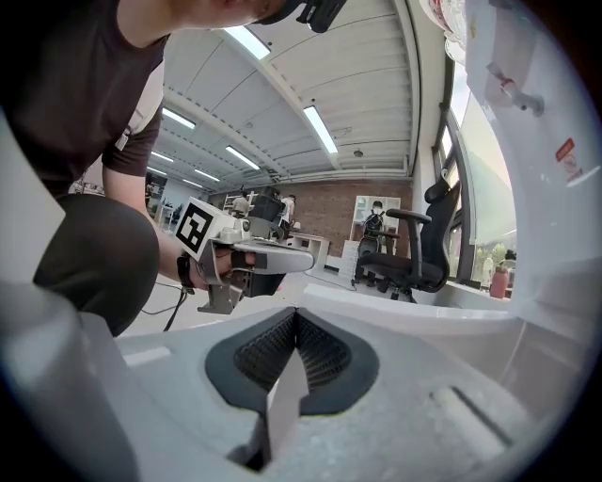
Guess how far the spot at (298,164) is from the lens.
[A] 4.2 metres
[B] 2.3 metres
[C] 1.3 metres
[A] 4.2 metres
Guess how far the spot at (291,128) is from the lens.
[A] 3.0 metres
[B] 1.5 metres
[A] 3.0 metres
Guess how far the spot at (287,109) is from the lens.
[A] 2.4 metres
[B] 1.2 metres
[A] 2.4 metres
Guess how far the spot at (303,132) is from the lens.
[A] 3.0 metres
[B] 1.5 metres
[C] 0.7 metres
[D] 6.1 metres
[A] 3.0 metres
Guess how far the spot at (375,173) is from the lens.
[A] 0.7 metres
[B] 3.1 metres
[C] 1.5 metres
[B] 3.1 metres
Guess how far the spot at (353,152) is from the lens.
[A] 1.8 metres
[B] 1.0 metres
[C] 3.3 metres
[C] 3.3 metres
